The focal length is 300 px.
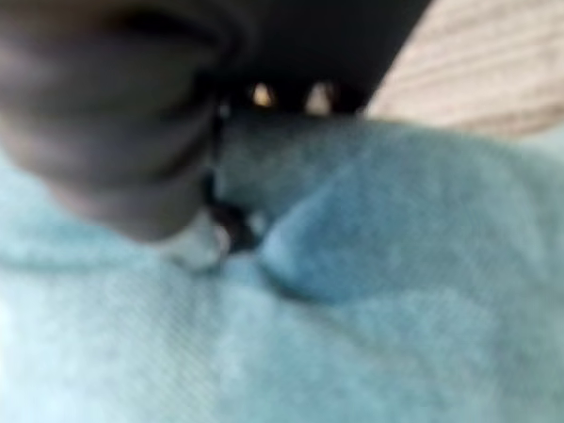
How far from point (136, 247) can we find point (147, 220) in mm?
26

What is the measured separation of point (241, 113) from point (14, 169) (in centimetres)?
7.2

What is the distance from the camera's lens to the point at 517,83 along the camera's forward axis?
31.3cm

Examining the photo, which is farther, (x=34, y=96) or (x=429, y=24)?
(x=429, y=24)

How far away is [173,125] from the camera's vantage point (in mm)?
61

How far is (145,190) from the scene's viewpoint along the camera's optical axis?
0.068 meters

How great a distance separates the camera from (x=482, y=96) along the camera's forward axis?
33.3 centimetres

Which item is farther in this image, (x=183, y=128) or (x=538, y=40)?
(x=538, y=40)

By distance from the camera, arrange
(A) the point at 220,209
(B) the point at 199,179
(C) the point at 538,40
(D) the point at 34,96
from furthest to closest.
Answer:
1. (C) the point at 538,40
2. (A) the point at 220,209
3. (B) the point at 199,179
4. (D) the point at 34,96

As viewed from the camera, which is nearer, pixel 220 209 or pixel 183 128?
pixel 183 128

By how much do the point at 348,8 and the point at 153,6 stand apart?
38mm

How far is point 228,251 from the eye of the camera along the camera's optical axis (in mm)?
102

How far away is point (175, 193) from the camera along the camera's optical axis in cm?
7.3

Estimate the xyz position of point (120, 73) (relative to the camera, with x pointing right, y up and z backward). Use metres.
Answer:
(-0.027, 0.023, -0.049)

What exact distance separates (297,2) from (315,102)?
0.152ft

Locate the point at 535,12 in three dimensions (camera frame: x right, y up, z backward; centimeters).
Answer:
(23.9, 18.7, -29.7)

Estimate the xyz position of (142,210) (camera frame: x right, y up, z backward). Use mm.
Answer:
(-35, 0, -72)

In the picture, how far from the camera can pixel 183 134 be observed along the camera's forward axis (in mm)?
65

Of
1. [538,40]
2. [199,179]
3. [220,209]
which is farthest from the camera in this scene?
[538,40]

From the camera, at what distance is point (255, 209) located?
102 mm

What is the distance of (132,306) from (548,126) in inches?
15.12

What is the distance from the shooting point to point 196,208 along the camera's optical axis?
8.2 centimetres

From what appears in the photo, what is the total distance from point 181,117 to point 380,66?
0.056 metres
